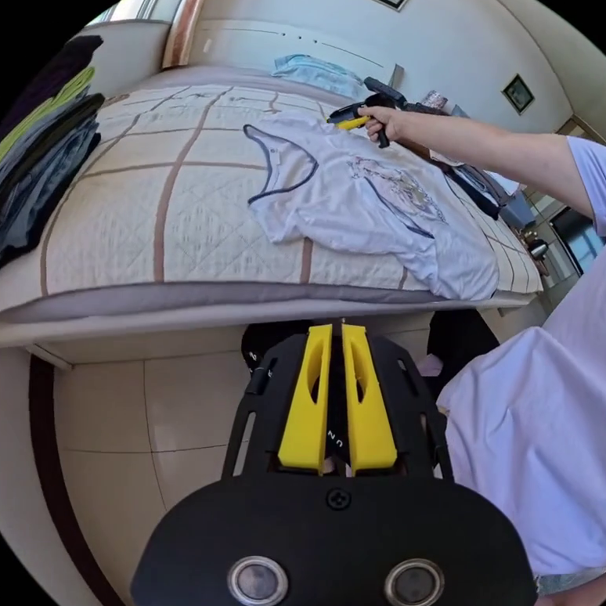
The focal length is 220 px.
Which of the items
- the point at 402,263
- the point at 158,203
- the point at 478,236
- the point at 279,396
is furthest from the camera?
the point at 478,236

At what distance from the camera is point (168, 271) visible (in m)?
0.227

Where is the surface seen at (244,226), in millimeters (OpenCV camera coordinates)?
(-70, -91, 251)

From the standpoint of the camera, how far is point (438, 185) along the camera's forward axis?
0.546m

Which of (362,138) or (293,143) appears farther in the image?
(362,138)

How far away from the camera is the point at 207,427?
0.558m

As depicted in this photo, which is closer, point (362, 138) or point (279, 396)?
point (279, 396)

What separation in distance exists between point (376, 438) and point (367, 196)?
1.175 feet

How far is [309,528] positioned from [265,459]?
26 millimetres

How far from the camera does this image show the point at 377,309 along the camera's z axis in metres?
0.384

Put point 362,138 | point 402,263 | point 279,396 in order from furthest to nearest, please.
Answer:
point 362,138, point 402,263, point 279,396

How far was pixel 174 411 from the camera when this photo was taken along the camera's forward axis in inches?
21.82

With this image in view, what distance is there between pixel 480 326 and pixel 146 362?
1020 mm

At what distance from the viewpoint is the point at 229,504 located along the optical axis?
0.040 meters

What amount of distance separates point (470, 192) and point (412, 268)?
74.8 cm

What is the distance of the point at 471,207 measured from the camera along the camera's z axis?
24.20 inches

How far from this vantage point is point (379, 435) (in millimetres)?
60

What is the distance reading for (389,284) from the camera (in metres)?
0.343

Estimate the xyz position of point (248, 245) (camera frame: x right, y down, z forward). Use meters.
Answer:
(-0.065, -0.068, 0.254)

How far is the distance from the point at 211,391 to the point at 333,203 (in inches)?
23.96

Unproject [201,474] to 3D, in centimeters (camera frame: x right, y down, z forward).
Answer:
(-31.9, 48.8, 48.4)

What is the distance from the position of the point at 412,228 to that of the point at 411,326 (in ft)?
2.143

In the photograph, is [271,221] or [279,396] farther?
[271,221]
